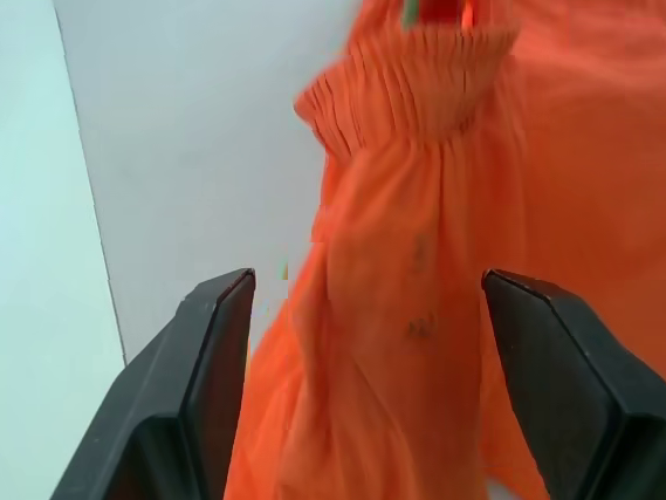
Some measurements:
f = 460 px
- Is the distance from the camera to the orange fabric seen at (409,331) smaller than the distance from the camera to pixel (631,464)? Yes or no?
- No.
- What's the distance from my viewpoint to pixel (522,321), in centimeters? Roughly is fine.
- Around 8 cm.
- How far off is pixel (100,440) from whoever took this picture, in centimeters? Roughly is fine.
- Around 6 cm.
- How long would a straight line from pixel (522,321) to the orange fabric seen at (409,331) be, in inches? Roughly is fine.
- Around 1 in.
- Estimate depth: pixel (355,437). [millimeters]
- Around 101 mm.
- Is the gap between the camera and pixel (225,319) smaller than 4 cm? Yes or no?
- No.
